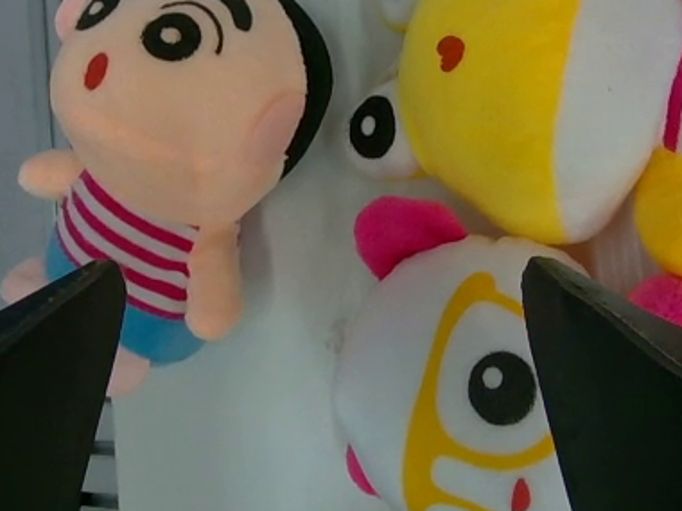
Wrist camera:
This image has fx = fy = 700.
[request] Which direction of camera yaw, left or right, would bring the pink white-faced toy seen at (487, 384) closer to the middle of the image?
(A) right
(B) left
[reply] (A) right
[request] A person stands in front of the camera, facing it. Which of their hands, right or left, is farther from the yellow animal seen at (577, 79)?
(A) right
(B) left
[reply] (A) right
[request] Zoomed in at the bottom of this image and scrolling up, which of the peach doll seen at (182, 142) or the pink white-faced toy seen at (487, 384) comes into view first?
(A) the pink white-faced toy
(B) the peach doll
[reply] (A) the pink white-faced toy
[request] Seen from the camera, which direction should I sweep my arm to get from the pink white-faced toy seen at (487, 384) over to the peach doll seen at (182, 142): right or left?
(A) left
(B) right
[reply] (A) left
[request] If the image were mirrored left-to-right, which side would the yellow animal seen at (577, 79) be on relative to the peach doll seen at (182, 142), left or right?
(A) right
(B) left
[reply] (B) left
